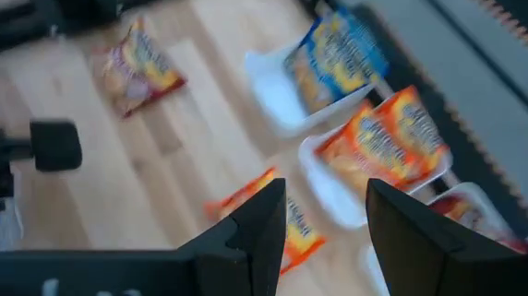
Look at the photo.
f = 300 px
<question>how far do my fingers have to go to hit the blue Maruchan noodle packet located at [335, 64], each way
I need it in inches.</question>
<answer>1.7 inches to the right / 0.2 inches up / 15.1 inches forward</answer>
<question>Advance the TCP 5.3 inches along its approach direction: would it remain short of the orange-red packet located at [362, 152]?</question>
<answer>Yes</answer>
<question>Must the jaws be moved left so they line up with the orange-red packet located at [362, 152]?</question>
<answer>No</answer>
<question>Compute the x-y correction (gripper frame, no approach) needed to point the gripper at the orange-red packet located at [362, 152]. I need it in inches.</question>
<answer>3.1 inches to the right / 4.5 inches down</answer>
